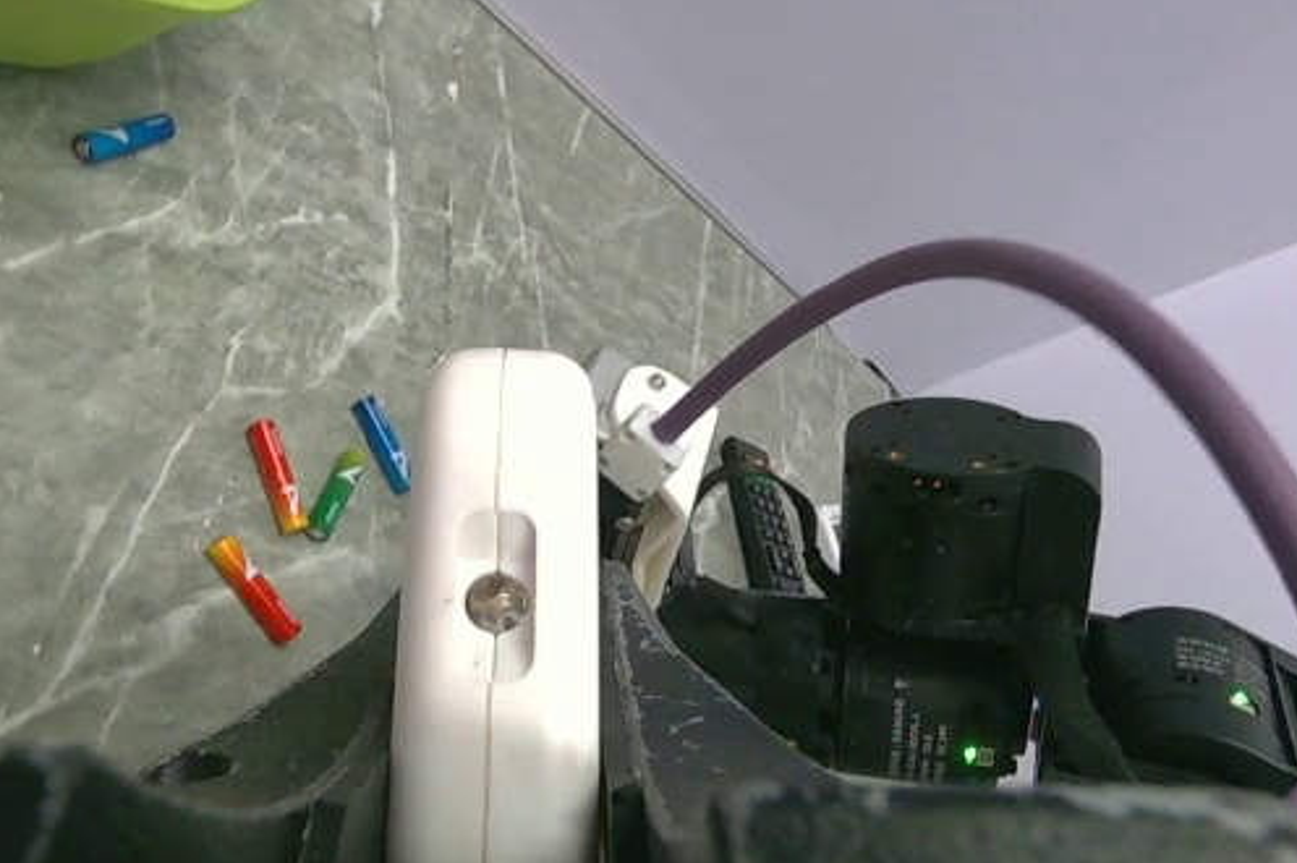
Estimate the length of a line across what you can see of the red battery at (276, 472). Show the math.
True span ≈ 4.4 cm
Opposite edges: (259, 419), (296, 531)
Apparent span = sqrt((296 - 259)^2 + (531 - 419)^2) = 118 px
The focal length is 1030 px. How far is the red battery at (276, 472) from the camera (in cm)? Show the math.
Distance from the camera = focal length * true span / apparent span = 1030 * 4.4 / 118 = 38.4 cm
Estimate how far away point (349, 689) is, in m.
0.094
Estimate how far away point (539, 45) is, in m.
0.701
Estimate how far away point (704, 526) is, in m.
0.633
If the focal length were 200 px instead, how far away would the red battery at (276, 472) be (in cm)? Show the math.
Distance from the camera = focal length * true span / apparent span = 200 * 4.4 / 118 = 7.5 cm
